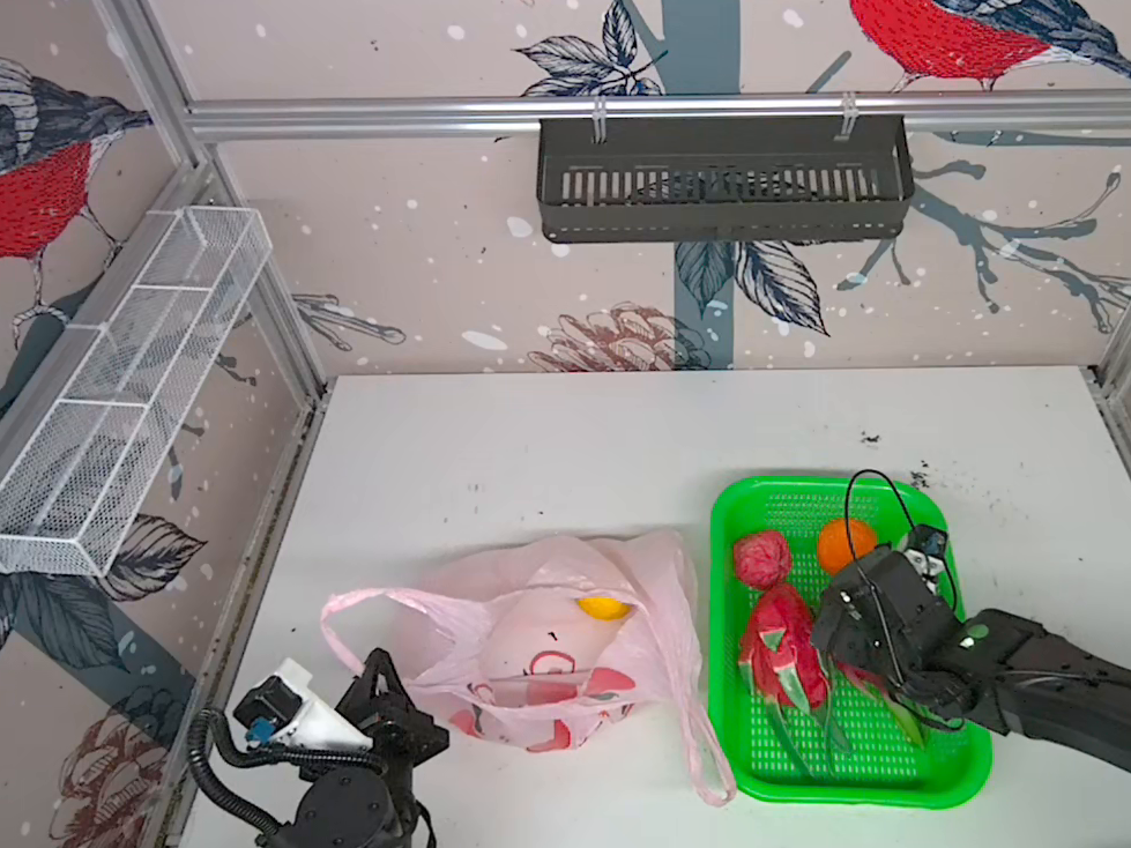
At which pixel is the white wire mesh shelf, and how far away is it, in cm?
(112, 400), 79.5 cm
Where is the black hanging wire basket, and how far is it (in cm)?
(646, 179), 110.3 cm
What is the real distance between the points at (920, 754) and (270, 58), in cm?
103.1
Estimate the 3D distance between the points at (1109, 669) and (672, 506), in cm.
60.3
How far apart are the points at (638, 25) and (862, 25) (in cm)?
24.9
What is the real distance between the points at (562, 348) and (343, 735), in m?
0.74
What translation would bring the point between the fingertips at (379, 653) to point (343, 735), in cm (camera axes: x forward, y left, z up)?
-10.4, -0.9, -3.6
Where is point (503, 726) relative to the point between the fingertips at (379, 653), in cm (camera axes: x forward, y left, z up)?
3.4, -10.0, -7.4
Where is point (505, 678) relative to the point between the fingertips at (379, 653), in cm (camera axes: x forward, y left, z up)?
22.1, -6.6, -8.2
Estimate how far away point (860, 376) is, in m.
1.26
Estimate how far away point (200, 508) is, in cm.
101.6
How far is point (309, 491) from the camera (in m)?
1.14
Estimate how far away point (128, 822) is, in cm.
86.4
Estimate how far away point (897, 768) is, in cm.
86.8
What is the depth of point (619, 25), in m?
0.93
